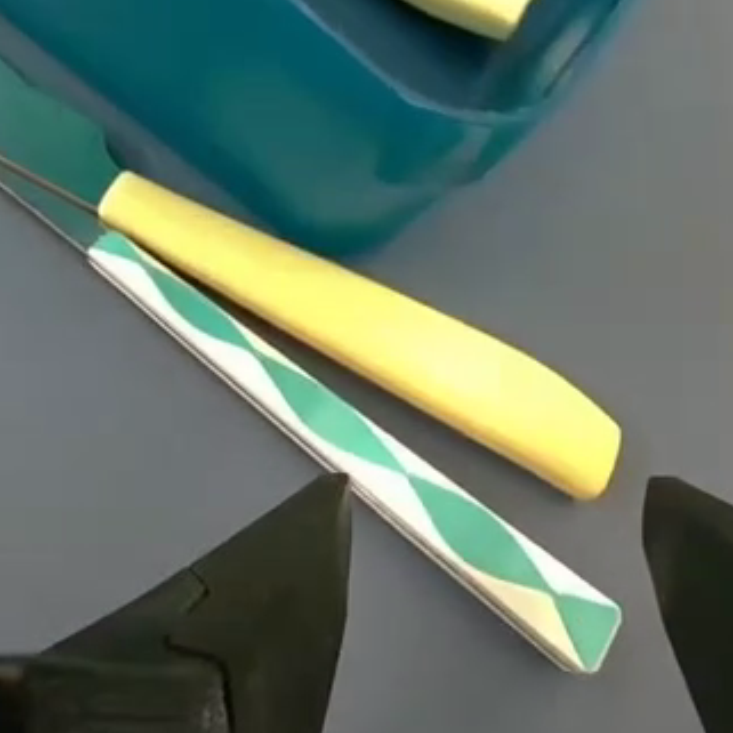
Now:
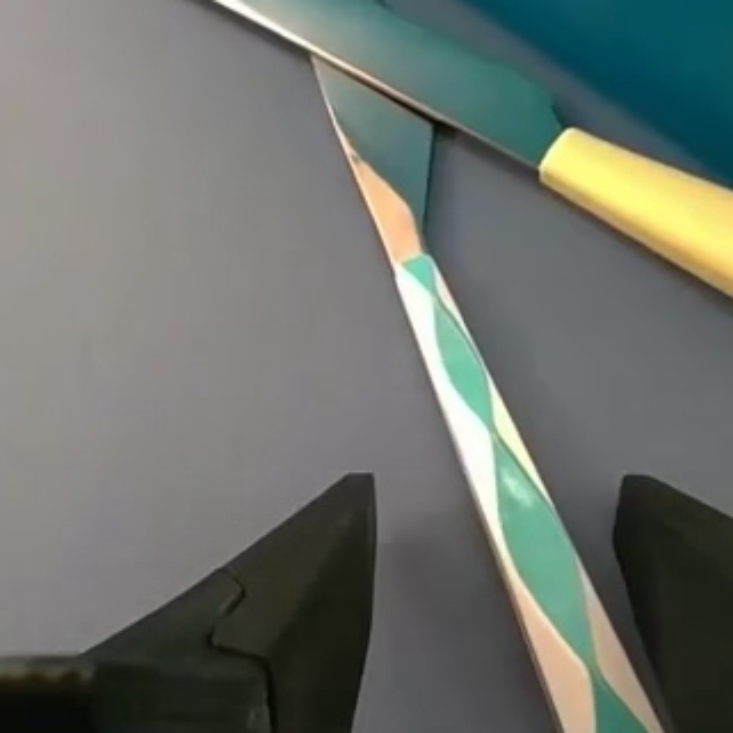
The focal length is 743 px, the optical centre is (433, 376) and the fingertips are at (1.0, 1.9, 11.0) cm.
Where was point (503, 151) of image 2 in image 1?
[61, 191]
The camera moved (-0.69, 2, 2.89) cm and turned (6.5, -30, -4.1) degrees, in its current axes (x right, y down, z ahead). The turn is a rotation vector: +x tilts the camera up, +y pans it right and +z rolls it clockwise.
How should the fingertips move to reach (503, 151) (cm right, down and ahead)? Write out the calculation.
Match in image 1: (61, 191)
Lens distortion: small
With the camera's turn undone = (61, 191) rotated by (-6.5, 30, 4.1) degrees = (490, 284)
Parallax in y = 284 − 151 = 133 px
Pixels from centre = 284 − 376 = -92 px
Depth = (focal length × move down − pixels from centre × move ahead) / parallax = (743 × 2 − (-92) × 2.89) / 133 = (1486 − (-265.88)) / 133 = 1751.88 / 133 = 13.2 cm
Right of the camera = (x − centre x) × depth / focal length = (503 − 433) × 13.2 / 743 = 1.2 cm
Down from the camera = (y − centre y) × depth / focal length = (151 − 376) × 13.2 / 743 = -4.0 cm
Offset = (right, down, depth) − fingertips = (1.2, -4.0, 13.2) − (1.0, 1.9, 11.0) = (0.2, -5.9, 2.2) cm
If I closed now, would that point be between the fingertips? no
